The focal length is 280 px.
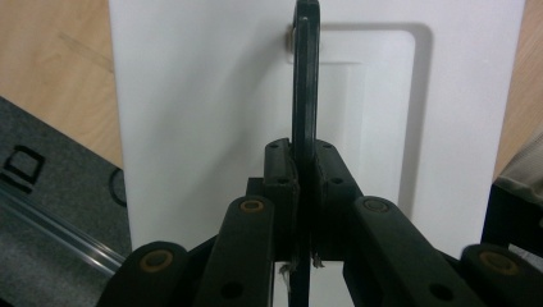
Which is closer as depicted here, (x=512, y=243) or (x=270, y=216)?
(x=270, y=216)

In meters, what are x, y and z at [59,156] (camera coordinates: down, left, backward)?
(0.013, 0.763, -0.996)

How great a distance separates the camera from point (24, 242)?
1044mm

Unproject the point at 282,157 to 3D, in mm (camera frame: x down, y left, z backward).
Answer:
(2, -4, -95)

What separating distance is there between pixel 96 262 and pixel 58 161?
406 millimetres

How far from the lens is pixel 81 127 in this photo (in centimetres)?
26.5

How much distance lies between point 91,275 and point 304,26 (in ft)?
4.269

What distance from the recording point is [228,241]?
0.061m

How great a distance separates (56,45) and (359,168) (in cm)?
29.7

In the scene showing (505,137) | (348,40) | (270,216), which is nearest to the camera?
(270,216)

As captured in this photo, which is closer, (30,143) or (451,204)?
(451,204)

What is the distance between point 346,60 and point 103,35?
0.717 ft

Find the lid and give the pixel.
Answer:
(206, 96)

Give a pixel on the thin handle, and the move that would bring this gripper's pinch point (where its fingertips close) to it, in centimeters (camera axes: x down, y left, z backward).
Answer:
(305, 83), offset (-2.8, 0.0, 2.6)

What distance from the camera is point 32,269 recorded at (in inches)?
41.65

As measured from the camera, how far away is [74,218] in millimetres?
1026

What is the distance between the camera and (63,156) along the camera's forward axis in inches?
39.18

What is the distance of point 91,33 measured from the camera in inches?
9.92

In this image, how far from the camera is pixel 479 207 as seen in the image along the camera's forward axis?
236 millimetres
